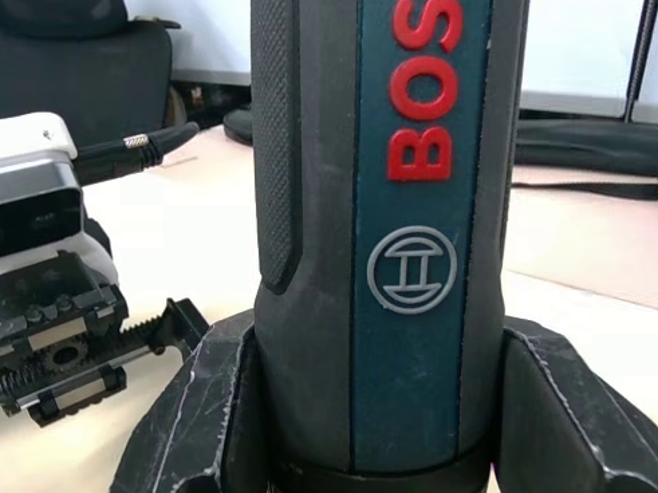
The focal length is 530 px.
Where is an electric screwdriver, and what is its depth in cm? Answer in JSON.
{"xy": [386, 51], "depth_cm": 6.0}
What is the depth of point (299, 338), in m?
0.070
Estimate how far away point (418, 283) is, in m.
0.066
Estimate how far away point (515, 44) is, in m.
0.064
